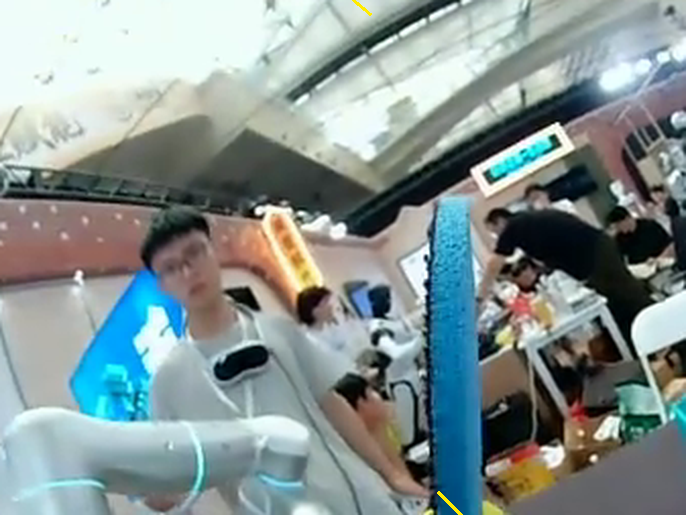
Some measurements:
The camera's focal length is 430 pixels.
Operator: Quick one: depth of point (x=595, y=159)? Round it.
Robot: About 5.9m from the camera.
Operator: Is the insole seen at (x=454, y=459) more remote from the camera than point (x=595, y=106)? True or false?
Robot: False
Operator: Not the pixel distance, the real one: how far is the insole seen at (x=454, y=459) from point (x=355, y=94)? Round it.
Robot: 6.6m or so.
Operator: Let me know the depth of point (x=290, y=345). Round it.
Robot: 1.1m from the camera.
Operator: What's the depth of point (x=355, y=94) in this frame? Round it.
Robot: Maybe 6.2m.
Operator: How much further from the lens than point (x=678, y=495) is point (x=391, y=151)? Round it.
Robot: Close to 6.9m.
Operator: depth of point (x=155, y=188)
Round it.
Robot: Depth: 5.4m.
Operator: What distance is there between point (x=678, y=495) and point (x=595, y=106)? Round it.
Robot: Approximately 7.1m.
